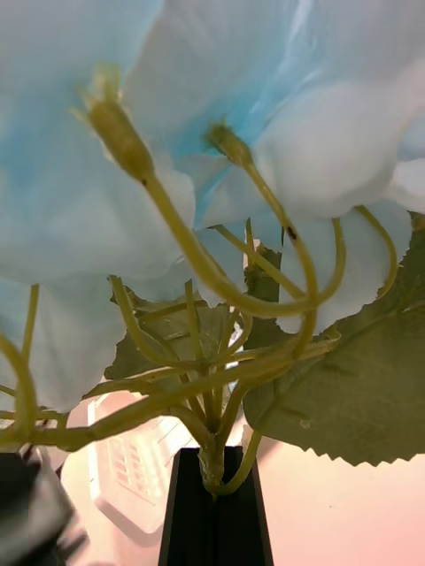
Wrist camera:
Guess how far pixel (119, 533) is from the lens.
A: 11.7 in
B: 6.6 in
C: 20.9 in
C
Answer this for the image: pixel (135, 525) closer to the camera than pixel (314, 511)?
A: Yes
B: No
B
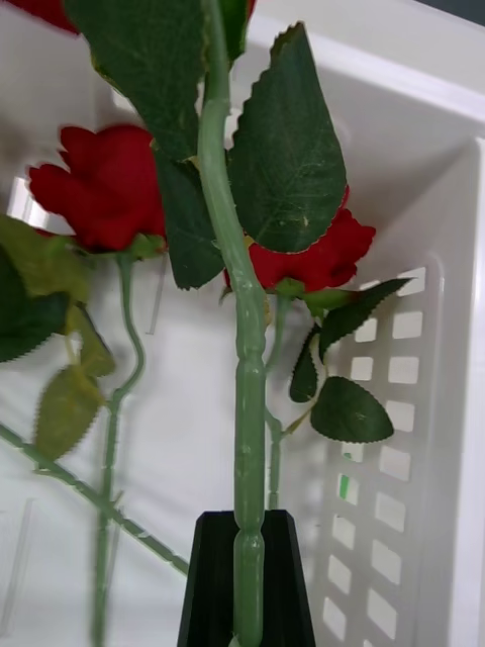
Guess how far pixel (60, 74) is from the lens.
A: 15.6 in
B: 7.5 in
B
Answer this for the image: pixel (416, 44) closer to the camera than pixel (422, 263)?
A: No
B: Yes
A
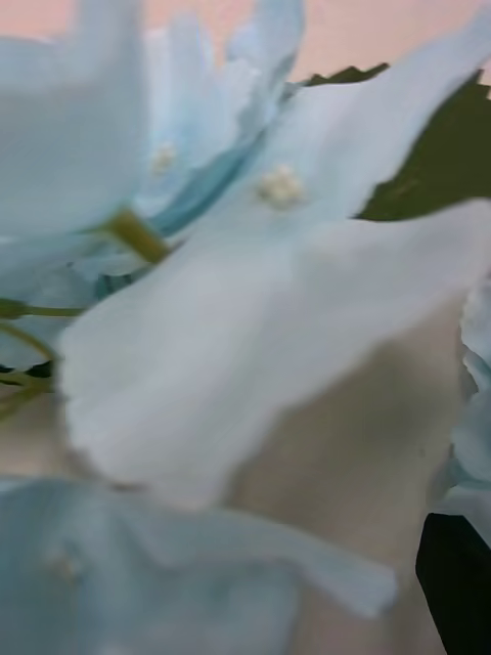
Guess how far pixel (365, 556) is from the lens.
A: 9.6 in
B: 18.5 in
C: 2.6 in
D: 5.0 in
D
Answer this for the image: pixel (419, 457) closer to the camera than pixel (412, 47)?
A: No
B: Yes
B
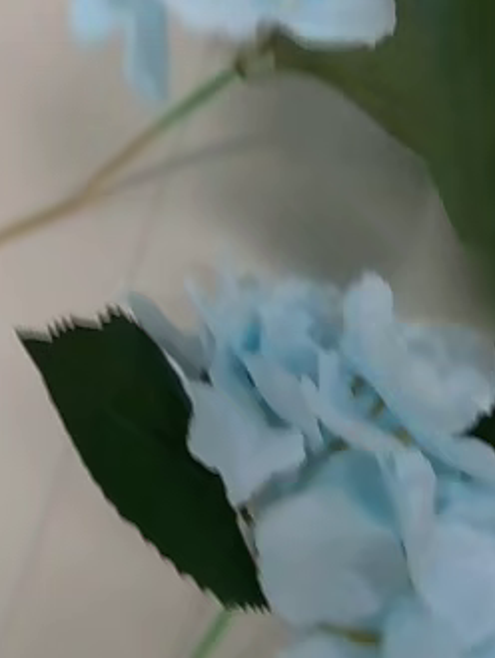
Guess how far pixel (204, 329) is from the lens.
A: 69.6 in
B: 34.9 in
C: 17.5 in
D: 8.8 in
D
Answer this for the image: pixel (150, 329) closer to the camera than pixel (336, 268)?
A: Yes
B: No
A
